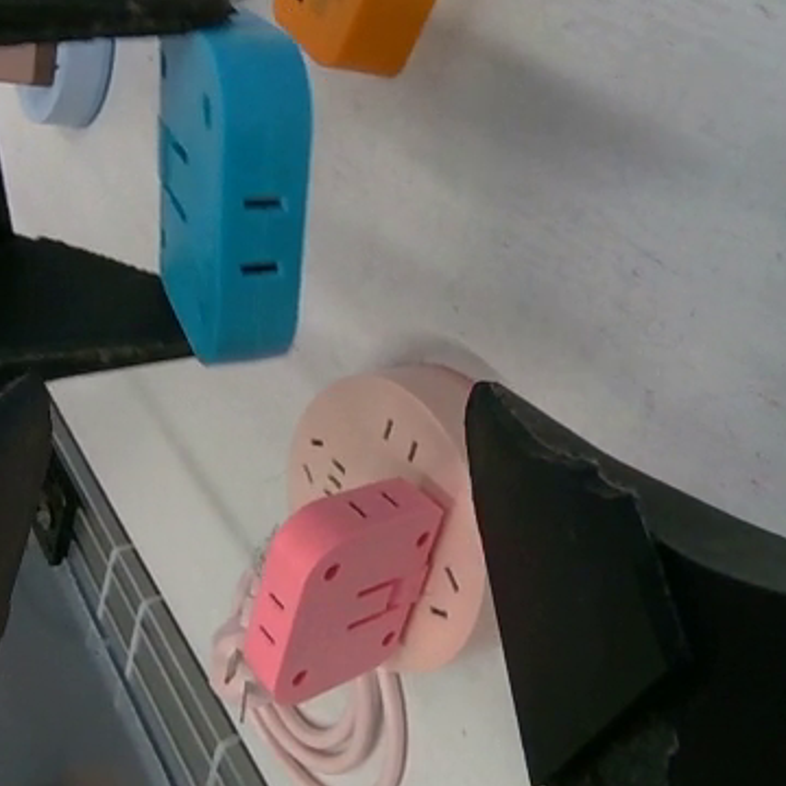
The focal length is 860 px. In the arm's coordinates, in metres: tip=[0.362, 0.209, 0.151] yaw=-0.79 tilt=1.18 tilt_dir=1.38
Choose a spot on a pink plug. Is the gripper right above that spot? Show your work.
Pink plug: pixel (348, 560)
Where the gripper would land: (680, 360)
Error right in the picture ≈ -0.056 m
Error up in the picture ≈ -0.056 m
Picture right, in the arm's axes = (cos(yaw), sin(yaw)) = (cos(-0.79), sin(-0.79)) = (0.704, -0.710)
Picture up, in the arm's axes = (-sin(yaw), cos(yaw)) = (0.710, 0.704)
Move = error right × picture right + error up × picture up = -0.056 × (0.704, -0.710) + (-0.056) × (0.710, 0.704) = (-0.079, 0.000) m
Target = tip + move = (0.362, 0.209) + (-0.079, 0.000) = (0.283, 0.209) m
Length of the move = √((-0.079)² + 0.000²) = 0.079 m
Lined up (within 0.02 m)? 0.079 ≥ 0.02, so no
